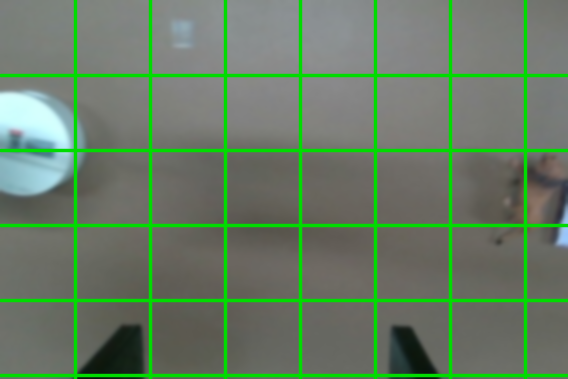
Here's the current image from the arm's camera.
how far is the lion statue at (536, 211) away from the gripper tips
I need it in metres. 0.439 meters.
